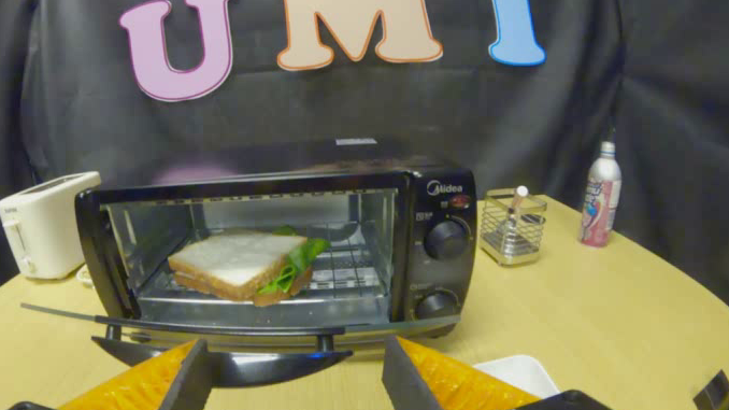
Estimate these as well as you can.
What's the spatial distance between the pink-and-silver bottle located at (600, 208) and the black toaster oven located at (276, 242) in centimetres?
~52.0 cm
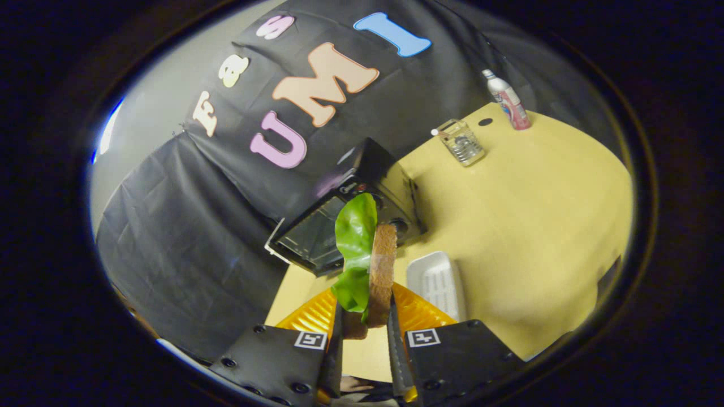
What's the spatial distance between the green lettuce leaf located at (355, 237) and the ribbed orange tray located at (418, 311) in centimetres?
~6.9 cm
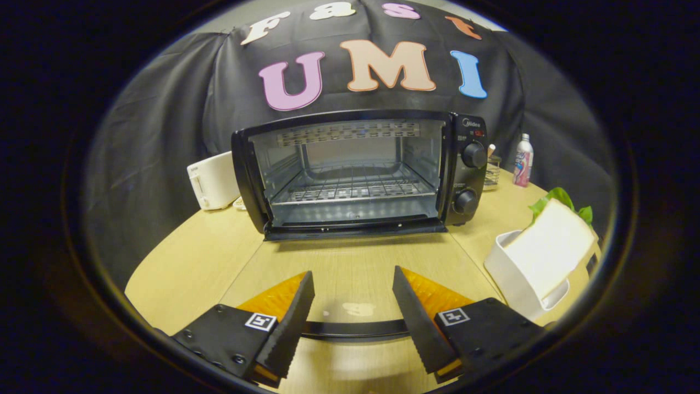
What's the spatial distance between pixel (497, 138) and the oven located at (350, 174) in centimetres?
~76.7 cm
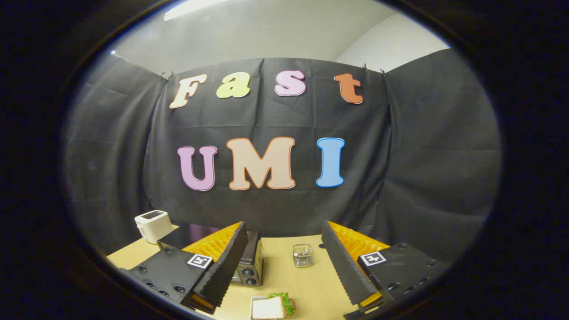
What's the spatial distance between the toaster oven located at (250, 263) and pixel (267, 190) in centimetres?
~49.5 cm
